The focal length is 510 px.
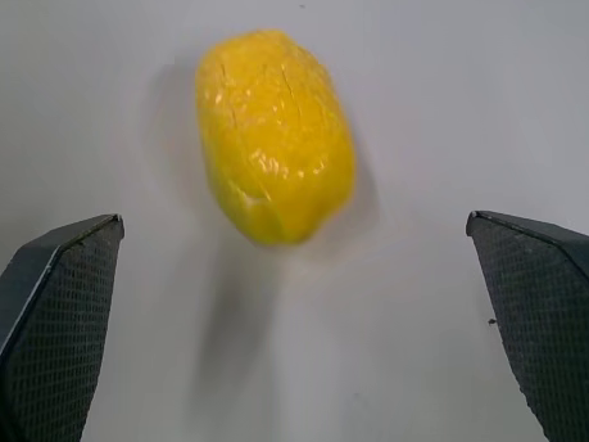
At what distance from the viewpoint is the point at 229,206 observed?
153 mm

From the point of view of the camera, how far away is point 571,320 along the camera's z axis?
0.07 metres

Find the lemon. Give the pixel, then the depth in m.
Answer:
(275, 136), 0.144 m

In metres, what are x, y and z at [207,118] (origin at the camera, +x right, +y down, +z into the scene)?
(-0.027, -0.031, 0.154)

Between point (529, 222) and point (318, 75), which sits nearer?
point (529, 222)

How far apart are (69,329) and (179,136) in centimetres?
11.4

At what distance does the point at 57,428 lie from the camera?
6.7cm

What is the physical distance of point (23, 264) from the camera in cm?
6.7

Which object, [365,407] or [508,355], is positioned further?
[365,407]

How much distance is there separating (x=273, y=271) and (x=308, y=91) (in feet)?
0.18

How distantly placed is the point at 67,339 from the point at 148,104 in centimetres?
12.8

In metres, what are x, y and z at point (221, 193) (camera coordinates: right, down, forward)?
(-0.022, -0.008, 0.153)

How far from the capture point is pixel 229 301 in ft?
0.48

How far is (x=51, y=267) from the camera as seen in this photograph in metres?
0.07

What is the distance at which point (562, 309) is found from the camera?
0.251ft

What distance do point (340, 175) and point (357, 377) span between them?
56 mm

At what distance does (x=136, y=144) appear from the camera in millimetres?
171

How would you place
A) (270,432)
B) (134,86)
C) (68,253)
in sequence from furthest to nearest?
(134,86) → (270,432) → (68,253)
